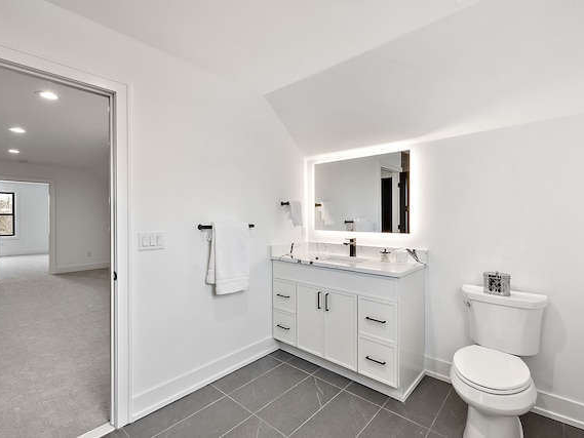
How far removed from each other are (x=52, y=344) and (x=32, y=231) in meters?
8.21

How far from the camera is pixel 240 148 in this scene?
7.81 feet

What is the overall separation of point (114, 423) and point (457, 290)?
237cm

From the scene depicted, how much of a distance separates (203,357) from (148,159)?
1433mm

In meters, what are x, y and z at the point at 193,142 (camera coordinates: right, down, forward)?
(-0.69, -0.54, 2.08)

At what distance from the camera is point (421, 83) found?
74.3 inches

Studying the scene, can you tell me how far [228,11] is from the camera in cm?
151

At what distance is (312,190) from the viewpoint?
3056 mm

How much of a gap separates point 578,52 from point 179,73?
2.27 metres

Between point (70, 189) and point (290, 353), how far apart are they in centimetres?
631

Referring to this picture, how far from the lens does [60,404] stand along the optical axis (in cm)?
193

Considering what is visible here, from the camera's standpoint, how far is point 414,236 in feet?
7.76

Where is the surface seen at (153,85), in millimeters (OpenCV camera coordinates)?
(-876, -846, 1876)

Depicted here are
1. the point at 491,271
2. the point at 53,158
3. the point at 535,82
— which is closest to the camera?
the point at 535,82

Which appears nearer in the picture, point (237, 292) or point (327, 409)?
point (327, 409)

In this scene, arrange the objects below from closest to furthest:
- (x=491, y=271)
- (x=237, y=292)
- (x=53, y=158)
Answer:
(x=491, y=271), (x=237, y=292), (x=53, y=158)

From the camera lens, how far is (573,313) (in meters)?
1.71

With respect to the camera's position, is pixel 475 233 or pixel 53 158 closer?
pixel 475 233

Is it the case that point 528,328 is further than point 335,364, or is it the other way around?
point 335,364

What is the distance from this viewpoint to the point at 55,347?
2781 mm

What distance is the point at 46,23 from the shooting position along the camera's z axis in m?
1.46

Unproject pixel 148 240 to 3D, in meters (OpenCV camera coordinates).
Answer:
(-0.89, 0.13, 1.85)

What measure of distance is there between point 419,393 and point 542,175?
164cm
